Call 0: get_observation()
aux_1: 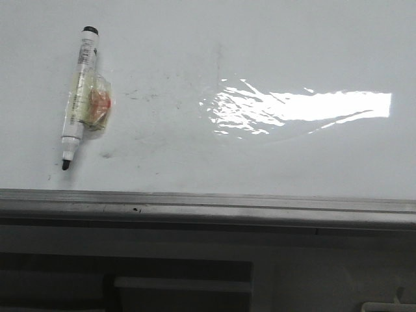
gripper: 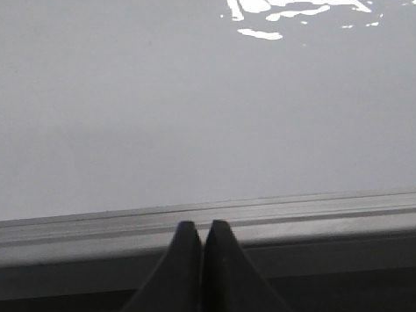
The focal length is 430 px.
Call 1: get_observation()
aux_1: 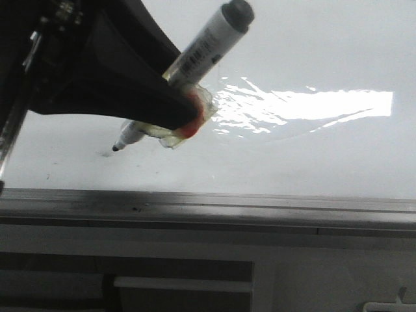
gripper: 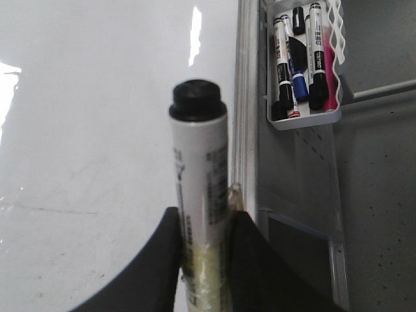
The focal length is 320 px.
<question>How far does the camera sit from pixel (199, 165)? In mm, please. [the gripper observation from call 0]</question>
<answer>The depth of pixel (199, 165) is 201 mm.</answer>
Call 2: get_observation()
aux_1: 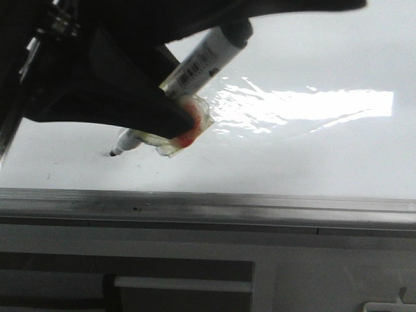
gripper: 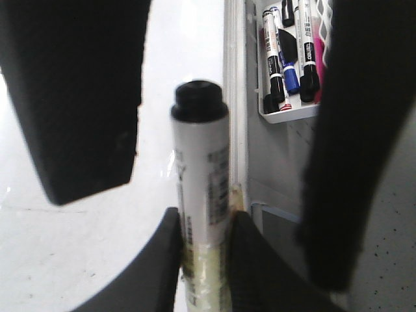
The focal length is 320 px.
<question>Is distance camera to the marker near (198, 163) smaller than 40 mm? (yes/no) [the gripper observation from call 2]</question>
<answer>No</answer>
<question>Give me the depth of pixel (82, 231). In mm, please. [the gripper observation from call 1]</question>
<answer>The distance between the lens and pixel (82, 231) is 195 mm.</answer>
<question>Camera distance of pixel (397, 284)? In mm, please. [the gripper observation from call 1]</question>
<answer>Pixel (397, 284) appears at a camera distance of 815 mm.</answer>
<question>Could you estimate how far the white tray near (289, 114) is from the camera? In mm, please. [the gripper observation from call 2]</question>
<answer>The scene depth at the white tray near (289, 114) is 403 mm.</answer>
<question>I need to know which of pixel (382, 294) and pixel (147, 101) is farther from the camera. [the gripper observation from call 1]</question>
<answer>Of pixel (382, 294) and pixel (147, 101), the one with the larger depth is pixel (382, 294).</answer>
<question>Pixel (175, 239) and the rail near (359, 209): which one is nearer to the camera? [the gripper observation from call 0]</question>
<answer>Between pixel (175, 239) and the rail near (359, 209), the one closer to the camera is pixel (175, 239).</answer>
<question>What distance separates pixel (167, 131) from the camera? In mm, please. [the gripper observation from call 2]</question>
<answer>Pixel (167, 131) is at a depth of 229 mm.</answer>
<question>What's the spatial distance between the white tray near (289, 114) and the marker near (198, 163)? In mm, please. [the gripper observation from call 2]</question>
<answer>A straight line from the white tray near (289, 114) to the marker near (198, 163) would be 336 mm long.</answer>
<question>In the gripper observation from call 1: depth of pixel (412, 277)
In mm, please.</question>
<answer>In camera coordinates, pixel (412, 277) has a depth of 823 mm.</answer>
